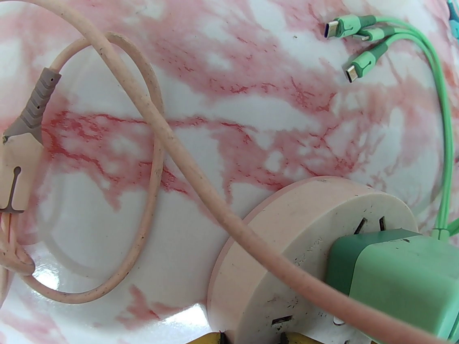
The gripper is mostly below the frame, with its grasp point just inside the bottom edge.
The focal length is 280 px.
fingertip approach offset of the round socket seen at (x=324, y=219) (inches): 0.3
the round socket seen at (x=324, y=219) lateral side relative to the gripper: right
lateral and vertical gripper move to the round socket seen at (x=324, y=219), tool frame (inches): right 1.1 / up 1.7
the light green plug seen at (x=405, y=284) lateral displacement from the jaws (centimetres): right 4.3
